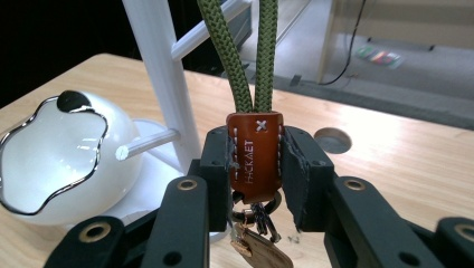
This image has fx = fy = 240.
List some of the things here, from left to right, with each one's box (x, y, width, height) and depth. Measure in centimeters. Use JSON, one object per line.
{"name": "white ceramic bowl", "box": [0, 90, 141, 134], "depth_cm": 28.3}
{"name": "white metal stand", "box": [123, 0, 129, 173], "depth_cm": 11.3}

